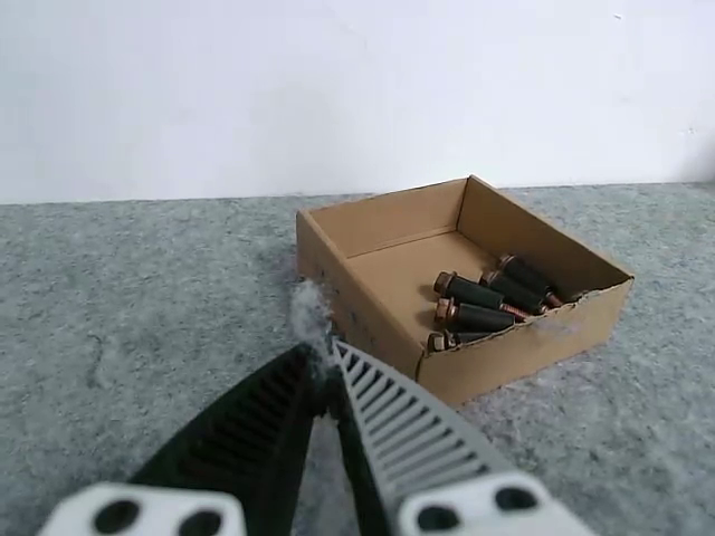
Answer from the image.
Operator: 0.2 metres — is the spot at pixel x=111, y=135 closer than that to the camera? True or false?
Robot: False.
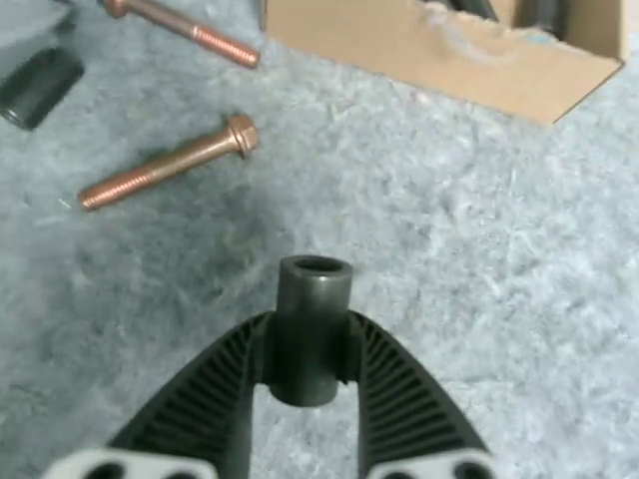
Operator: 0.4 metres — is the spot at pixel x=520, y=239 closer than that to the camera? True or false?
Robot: True.
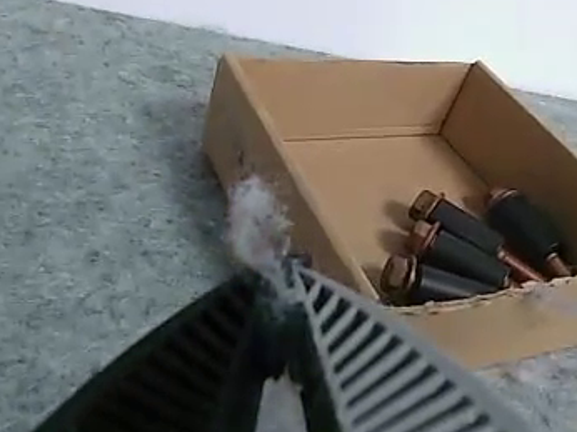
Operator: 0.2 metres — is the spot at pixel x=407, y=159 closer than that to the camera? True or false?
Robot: False.
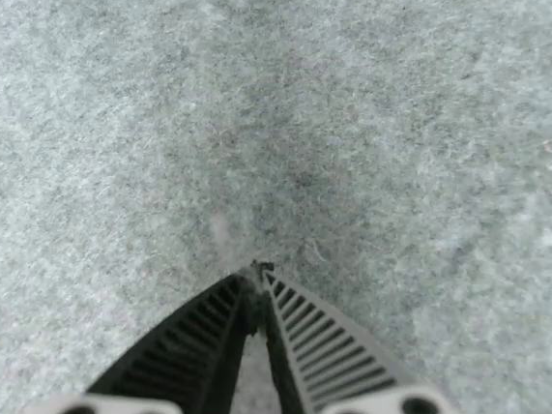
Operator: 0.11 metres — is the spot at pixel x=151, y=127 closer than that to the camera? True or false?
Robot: False.
